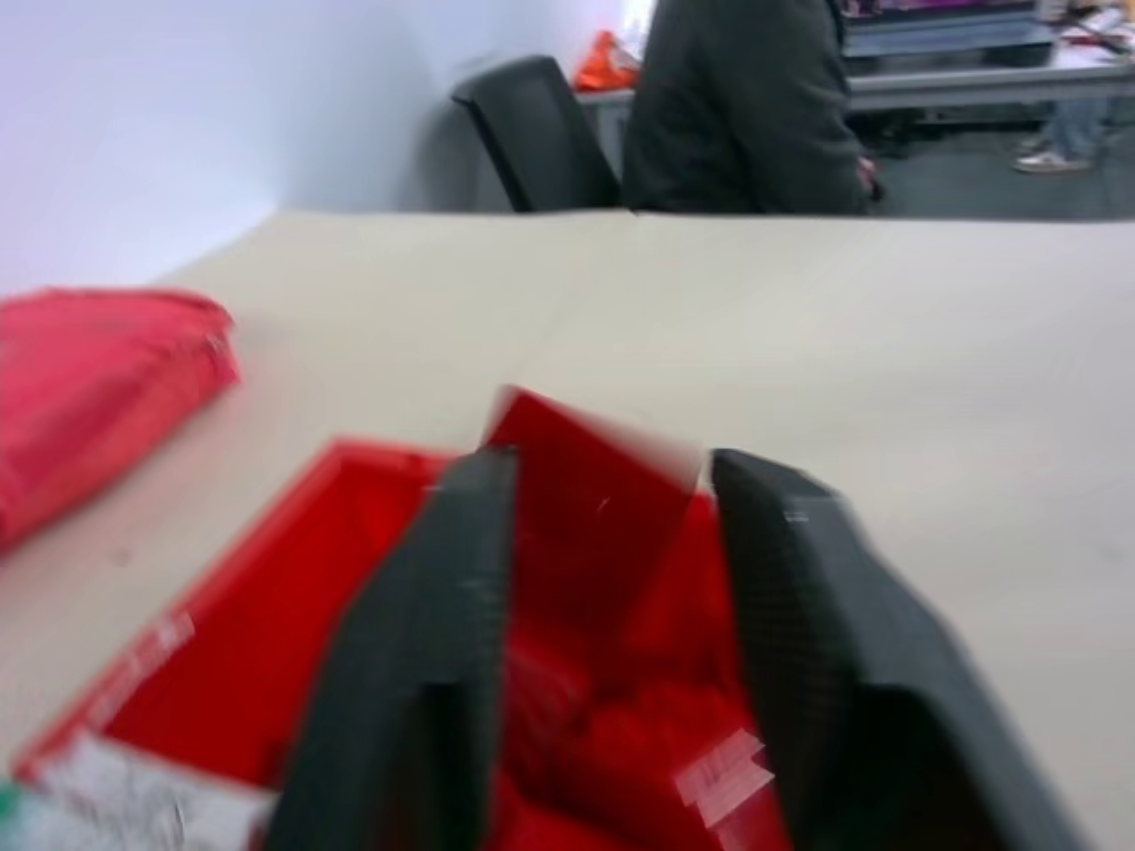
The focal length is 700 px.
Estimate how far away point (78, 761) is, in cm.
15.0
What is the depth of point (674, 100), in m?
0.86
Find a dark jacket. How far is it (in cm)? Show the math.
Pixel: (745, 105)
Edges: (630, 108), (846, 108)
Size in pixels = 846 − 630 = 216 px
Real size ≈ 27.3 cm
Depth = focal length × real size / size in pixels = 700 × 27.3 / 216 = 88.5 cm
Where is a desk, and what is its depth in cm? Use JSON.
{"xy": [992, 78], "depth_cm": 102.9}
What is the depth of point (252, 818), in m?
0.14
